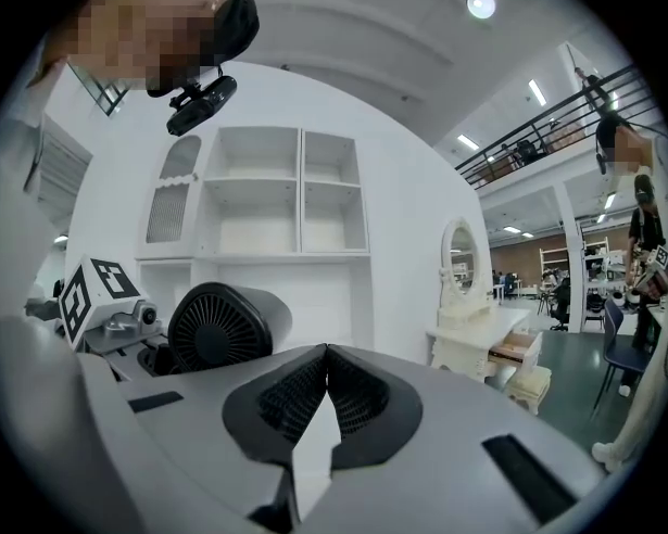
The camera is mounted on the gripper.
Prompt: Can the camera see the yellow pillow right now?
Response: no

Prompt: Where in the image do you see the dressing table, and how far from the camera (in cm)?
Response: 477,319, 103.1 cm

